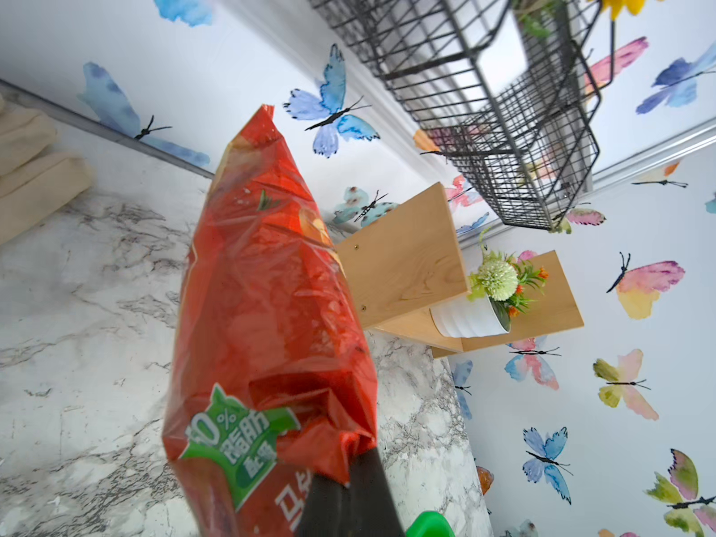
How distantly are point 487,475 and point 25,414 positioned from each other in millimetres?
873

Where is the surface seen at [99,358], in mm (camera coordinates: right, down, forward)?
(-212, 69, 235)

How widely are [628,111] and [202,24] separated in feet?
2.12

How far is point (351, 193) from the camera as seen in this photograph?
1.711 feet

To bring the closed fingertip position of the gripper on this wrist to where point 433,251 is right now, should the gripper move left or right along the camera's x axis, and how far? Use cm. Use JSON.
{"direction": "right", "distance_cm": 9.9}

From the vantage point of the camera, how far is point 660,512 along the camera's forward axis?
57.4cm

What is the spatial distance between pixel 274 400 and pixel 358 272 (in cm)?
37.9

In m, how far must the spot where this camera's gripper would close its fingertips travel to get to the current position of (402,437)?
0.49

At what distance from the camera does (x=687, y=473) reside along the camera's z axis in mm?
562

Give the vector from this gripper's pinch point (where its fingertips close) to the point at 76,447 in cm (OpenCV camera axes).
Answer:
(-20.3, 7.0, 11.4)

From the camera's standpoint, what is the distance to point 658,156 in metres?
0.64

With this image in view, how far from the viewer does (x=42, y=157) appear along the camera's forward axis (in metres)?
0.24

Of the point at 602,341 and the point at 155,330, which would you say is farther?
the point at 602,341

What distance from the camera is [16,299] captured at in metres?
0.21

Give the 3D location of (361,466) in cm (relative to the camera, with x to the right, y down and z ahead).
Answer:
(0.1, 4.7, 7.5)

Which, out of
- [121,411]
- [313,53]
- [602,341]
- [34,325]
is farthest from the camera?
[602,341]

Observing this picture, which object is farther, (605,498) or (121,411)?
(605,498)

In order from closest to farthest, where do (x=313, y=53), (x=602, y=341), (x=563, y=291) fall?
(x=313, y=53) < (x=563, y=291) < (x=602, y=341)

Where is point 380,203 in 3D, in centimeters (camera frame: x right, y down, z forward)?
(4.1, -11.4, 57.1)

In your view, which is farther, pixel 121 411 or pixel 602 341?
pixel 602 341

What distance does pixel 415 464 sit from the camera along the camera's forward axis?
531 millimetres

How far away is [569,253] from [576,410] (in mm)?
325

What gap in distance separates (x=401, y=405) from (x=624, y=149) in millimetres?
646

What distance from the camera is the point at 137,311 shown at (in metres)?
0.27

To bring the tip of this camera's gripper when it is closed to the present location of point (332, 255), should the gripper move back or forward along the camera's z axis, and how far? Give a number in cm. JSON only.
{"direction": "forward", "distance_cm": 2.2}

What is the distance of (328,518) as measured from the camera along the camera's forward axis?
6.0cm

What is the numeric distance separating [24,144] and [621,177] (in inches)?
37.02
